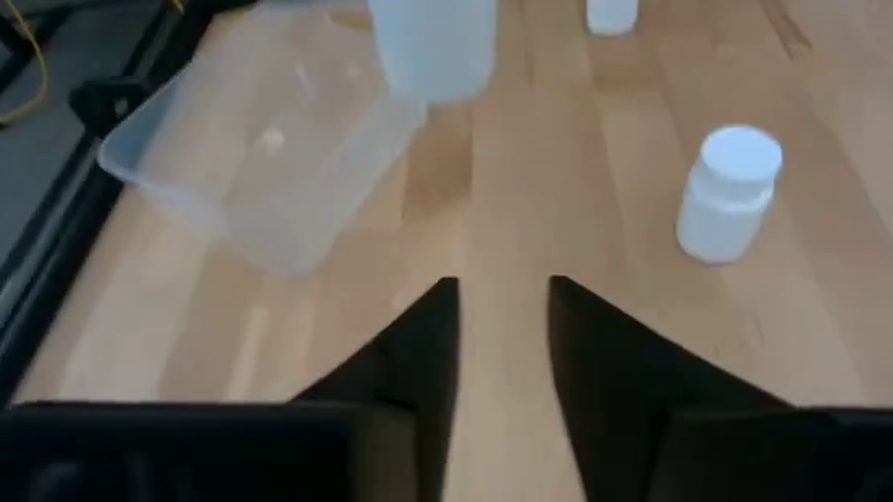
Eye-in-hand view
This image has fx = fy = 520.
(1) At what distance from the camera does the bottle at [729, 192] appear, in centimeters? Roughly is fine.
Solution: 25 centimeters
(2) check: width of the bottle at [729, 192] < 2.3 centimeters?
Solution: Nope
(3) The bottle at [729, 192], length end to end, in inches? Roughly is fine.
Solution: 3 inches
